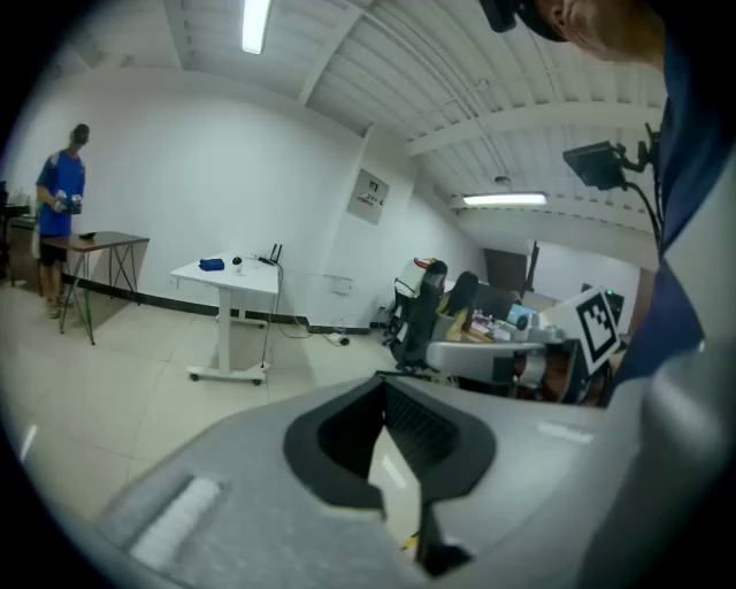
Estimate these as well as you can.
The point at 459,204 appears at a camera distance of 10 ft.
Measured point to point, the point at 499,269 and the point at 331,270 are 15 ft apart.
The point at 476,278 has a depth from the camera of 5 ft.
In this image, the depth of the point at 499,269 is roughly 14 ft.
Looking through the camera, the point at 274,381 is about 4 ft away.
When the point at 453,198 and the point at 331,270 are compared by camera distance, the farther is the point at 453,198.
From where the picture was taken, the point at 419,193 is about 9 ft away.
